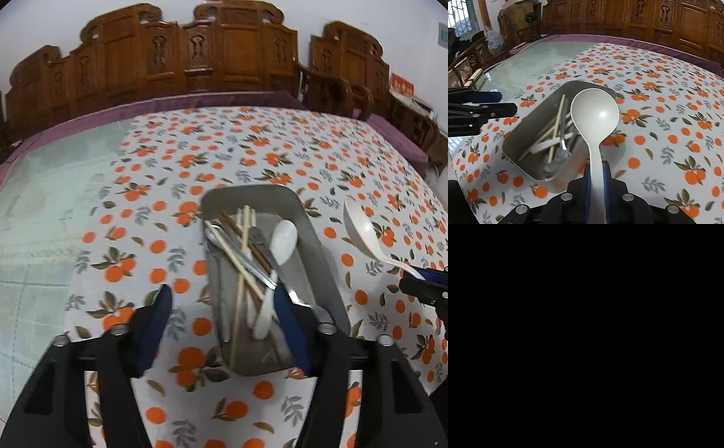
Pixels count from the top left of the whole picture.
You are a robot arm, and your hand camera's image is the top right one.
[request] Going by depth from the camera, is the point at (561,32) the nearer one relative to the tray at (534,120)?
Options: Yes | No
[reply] No
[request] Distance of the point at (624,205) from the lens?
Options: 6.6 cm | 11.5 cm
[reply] 6.6 cm
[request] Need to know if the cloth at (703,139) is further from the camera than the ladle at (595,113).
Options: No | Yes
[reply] Yes
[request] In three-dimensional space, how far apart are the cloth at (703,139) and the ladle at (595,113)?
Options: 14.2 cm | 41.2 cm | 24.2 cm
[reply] 24.2 cm
